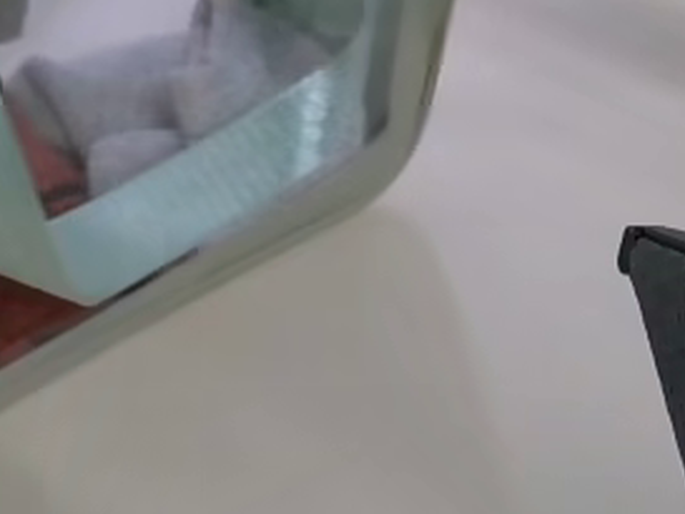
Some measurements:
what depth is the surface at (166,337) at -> 29.8 cm.
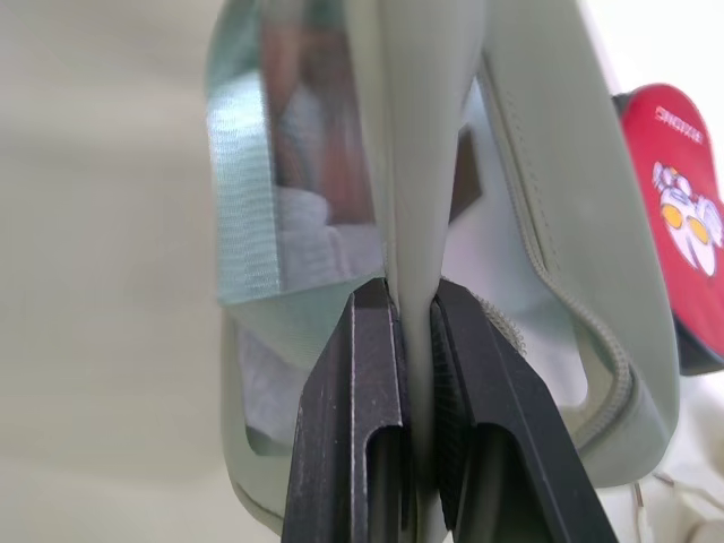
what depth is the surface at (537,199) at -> 11.9 cm.
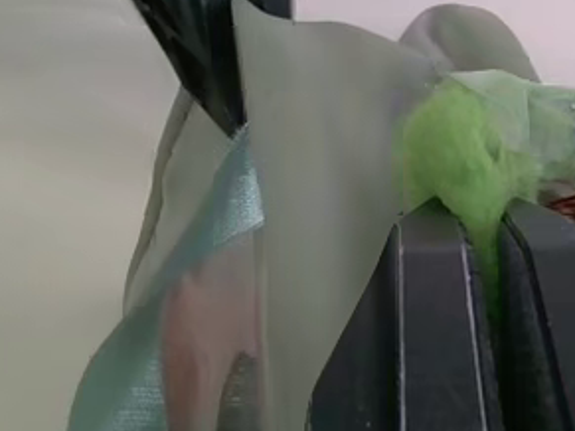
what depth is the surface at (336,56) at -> 12.8 cm.
